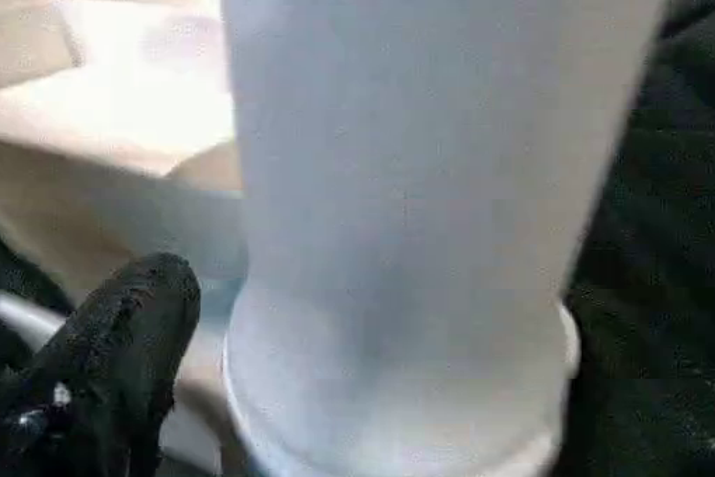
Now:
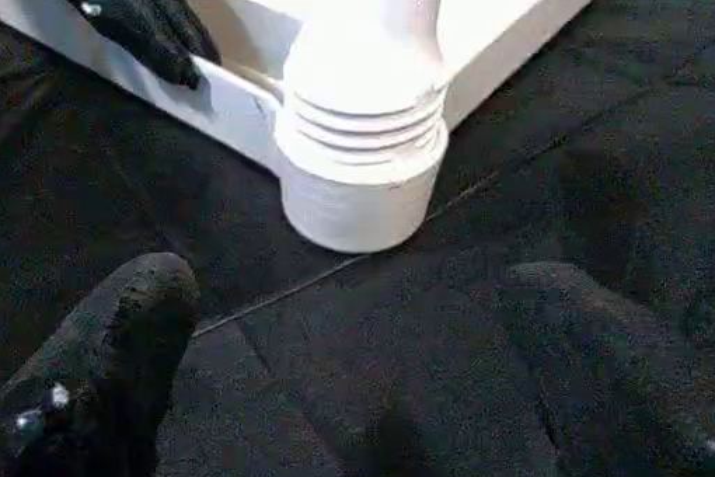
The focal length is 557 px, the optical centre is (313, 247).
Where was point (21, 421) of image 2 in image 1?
on the gripper
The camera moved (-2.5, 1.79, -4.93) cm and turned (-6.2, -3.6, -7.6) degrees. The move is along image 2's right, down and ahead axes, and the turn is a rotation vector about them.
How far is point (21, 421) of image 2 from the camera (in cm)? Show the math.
In image 1: it moves with the camera, so can't triangulate
Depth by eye ≈ 6.2 cm
